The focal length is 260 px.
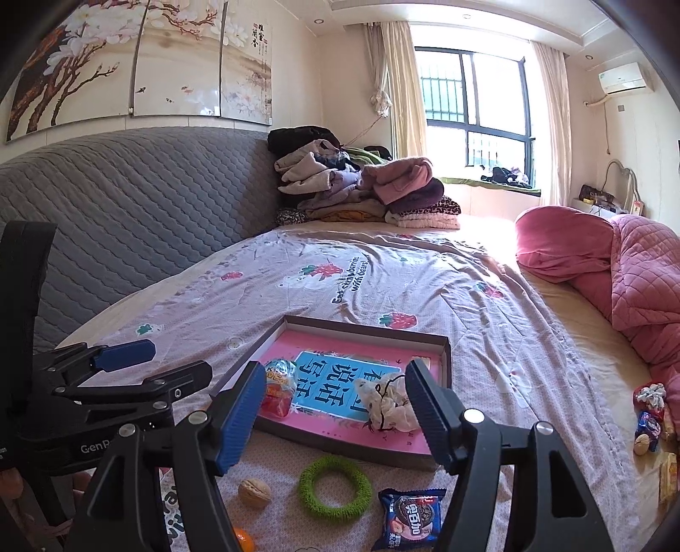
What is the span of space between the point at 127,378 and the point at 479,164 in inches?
130.46

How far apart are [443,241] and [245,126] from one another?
1.444 metres

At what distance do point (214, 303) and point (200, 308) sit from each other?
3.8 cm

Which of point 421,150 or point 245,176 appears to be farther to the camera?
point 421,150

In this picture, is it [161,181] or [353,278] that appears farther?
[161,181]

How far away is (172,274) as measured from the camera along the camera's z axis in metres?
0.804

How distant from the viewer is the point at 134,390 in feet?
0.312

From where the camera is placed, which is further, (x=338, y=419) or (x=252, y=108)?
(x=252, y=108)

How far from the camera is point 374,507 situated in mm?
194

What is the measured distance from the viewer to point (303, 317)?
0.481 meters

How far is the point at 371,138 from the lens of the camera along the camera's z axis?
7.747 feet

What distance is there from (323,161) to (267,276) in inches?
36.71

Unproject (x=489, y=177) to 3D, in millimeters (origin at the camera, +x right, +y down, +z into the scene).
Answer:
(1744, -1370, 2388)

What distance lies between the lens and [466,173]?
2.480m

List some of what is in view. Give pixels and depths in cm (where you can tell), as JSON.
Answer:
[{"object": "green ring", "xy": [334, 488]}, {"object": "biscuit packet", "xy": [410, 522]}, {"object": "scrunchie", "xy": [389, 403], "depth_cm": 26.1}]

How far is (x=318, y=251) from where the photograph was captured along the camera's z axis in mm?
860

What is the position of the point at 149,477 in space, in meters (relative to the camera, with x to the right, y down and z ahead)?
(-0.066, 0.063, 0.057)

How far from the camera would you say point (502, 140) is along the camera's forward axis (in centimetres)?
242.8
